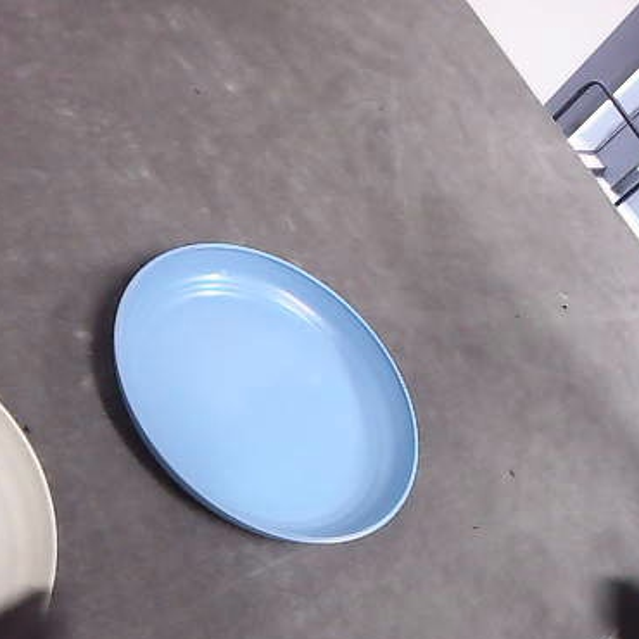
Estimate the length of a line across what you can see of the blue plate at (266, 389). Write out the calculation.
Actual size ≈ 19.6 cm
Edges: (139, 269), (389, 520)
Apparent size = sqrt((389 - 139)^2 + (520 - 269)^2) = 354 px
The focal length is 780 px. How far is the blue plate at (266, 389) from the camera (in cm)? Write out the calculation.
Distance = focal length * actual size / apparent size = 780 * 19.6 / 354 = 43.2 cm
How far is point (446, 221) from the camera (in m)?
0.716
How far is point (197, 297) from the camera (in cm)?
46.5
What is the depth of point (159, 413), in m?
0.407
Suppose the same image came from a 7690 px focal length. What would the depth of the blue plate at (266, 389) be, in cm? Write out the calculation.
Distance = focal length * actual size / apparent size = 7690 * 19.6 / 354 = 425.8 cm
